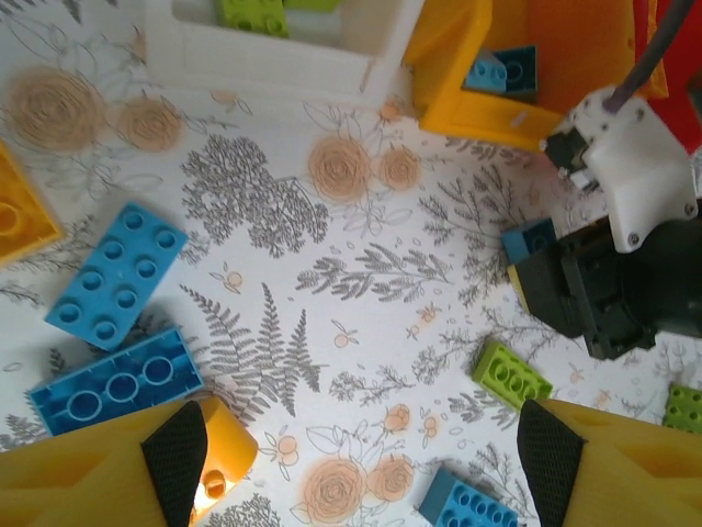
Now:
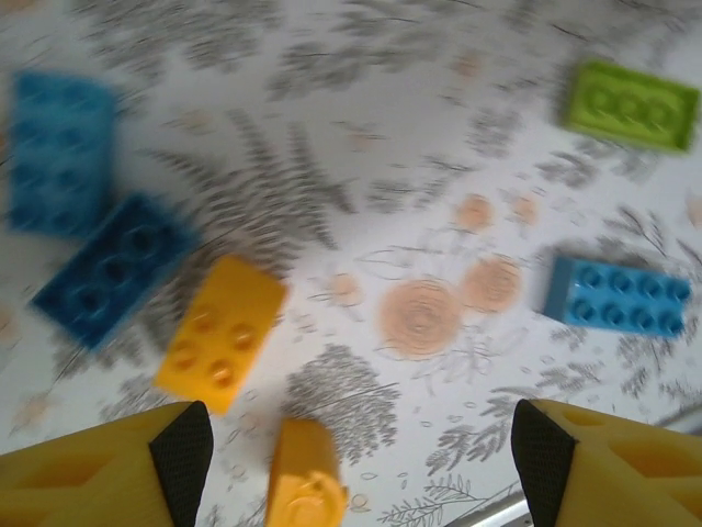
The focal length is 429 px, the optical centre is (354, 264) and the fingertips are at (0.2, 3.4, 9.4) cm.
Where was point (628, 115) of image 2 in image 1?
[510, 386]
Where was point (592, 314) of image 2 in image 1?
[455, 524]
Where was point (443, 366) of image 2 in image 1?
out of view
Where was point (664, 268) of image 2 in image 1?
[503, 499]
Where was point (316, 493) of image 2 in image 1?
out of view
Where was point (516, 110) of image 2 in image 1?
[447, 355]
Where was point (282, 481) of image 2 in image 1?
out of view
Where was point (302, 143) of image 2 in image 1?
[303, 326]
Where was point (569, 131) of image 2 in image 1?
[474, 381]
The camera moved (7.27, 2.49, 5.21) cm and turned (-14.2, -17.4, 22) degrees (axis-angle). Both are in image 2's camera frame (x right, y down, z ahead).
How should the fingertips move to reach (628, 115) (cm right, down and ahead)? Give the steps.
In image 1: (510, 386)
Lens distortion: small
Corrected for the turn = (510, 386) rotated by (14.2, 17.4, -22) degrees = (694, 185)
Disparity in y = 185 - 115 = 70 px
Pixels from centre = 185 - 264 = -79 px
Depth = (focal length * move down - pixels from centre * move ahead) / disparity = (429 * 2.49 - (-79) * 5.21) / 70 = (1068.21 - (-411.59)) / 70 = 1479.8 / 70 = 21.1 cm
Right of the camera: about 13.7 cm
Down from the camera: about -7.4 cm
Offset = (right, down, depth) - fingertips = (13.7, -7.4, 21.1) - (0.2, 3.4, 9.4) = (13.5, -10.8, 11.7) cm
Between the fingers? no
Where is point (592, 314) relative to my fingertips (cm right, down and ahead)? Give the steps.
In image 1: (455, 524)
Lens distortion: small
Corrected for the turn = (455, 524) rotated by (14.2, 17.4, -22) degrees = (666, 342)
Disparity in x = 666 - 592 = 74 px
Pixels from centre = 666 - 354 = 312 px
Depth = (focal length * move right - pixels from centre * move ahead) / disparity = (429 * 7.27 - 312 * 5.21) / 74 = (3118.83 - 1625.52) / 74 = 1493.31 / 74 = 20.2 cm
Right of the camera: about 11.4 cm
Down from the camera: about 2.4 cm
Offset = (right, down, depth) - fingertips = (11.4, 2.4, 20.2) - (0.2, 3.4, 9.4) = (11.2, -1.0, 10.8) cm
Between the fingers? no
